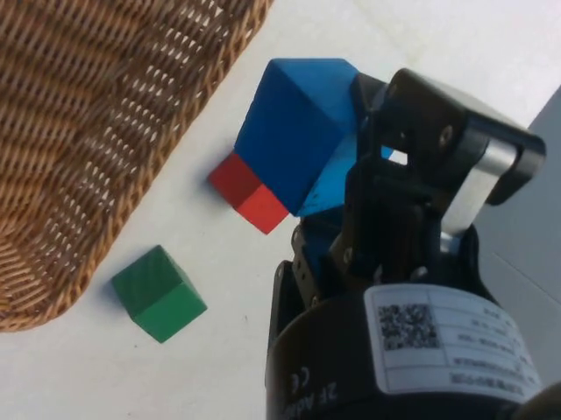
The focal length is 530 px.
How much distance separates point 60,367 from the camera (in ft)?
1.567

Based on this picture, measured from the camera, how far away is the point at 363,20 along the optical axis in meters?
0.428

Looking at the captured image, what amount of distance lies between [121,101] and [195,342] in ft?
1.019

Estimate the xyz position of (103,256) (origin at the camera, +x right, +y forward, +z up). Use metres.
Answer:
(-0.116, 0.349, -0.024)

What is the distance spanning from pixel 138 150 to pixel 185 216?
0.426 feet

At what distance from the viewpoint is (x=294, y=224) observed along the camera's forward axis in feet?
1.756

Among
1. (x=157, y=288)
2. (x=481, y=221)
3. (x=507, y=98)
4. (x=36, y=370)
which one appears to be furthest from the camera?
(x=481, y=221)

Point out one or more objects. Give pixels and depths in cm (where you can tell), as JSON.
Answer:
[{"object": "green cube", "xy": [158, 293], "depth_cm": 42.5}, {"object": "blue cube", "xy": [293, 132]}, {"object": "wicker basket", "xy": [96, 113], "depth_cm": 33.5}, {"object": "red cube", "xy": [246, 192], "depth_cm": 40.8}]

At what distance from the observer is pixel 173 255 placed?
469mm

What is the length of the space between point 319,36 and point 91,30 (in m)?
0.177

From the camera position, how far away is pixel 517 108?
637 millimetres

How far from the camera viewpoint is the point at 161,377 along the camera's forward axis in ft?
1.870

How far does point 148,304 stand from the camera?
423 mm

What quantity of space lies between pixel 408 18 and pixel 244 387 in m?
0.469

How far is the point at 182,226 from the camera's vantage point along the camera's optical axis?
1.492 feet

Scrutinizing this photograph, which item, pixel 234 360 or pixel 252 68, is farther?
pixel 234 360

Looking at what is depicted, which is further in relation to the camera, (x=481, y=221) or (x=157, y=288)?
(x=481, y=221)

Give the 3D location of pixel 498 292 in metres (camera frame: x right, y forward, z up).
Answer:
(0.538, 1.337, -0.183)
